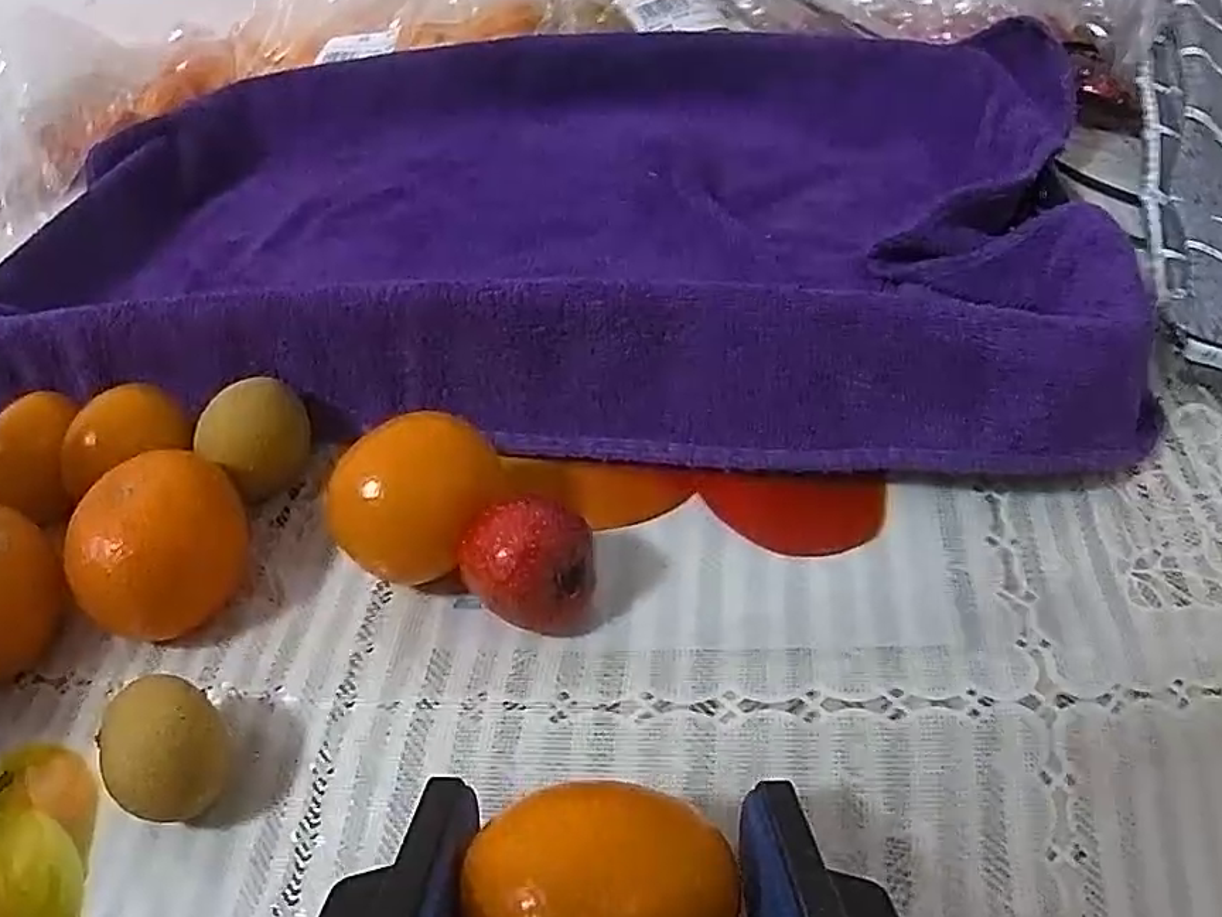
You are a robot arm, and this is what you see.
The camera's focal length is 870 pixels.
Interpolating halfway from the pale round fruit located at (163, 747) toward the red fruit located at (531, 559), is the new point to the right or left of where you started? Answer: Right.
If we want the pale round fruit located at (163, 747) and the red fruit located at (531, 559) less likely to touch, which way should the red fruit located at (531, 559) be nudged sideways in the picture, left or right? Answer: Right.
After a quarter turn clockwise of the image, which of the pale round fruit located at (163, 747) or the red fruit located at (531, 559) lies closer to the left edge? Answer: The pale round fruit.
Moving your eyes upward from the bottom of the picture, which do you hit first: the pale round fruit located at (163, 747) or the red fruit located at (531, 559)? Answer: The pale round fruit.
